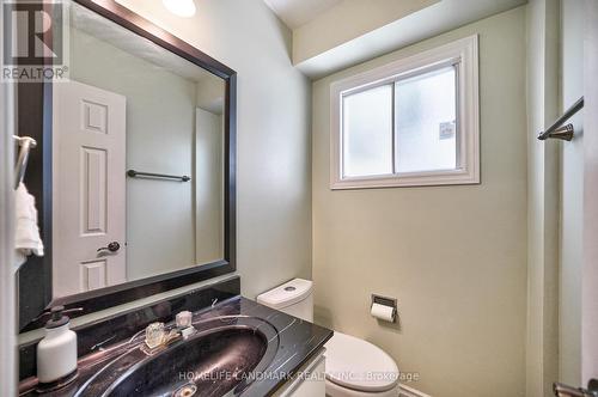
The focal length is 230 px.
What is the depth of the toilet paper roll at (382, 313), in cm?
148.9
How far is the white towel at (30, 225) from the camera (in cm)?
43.8
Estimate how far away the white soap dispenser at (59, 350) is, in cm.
62.5
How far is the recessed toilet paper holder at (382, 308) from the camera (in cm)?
152.5
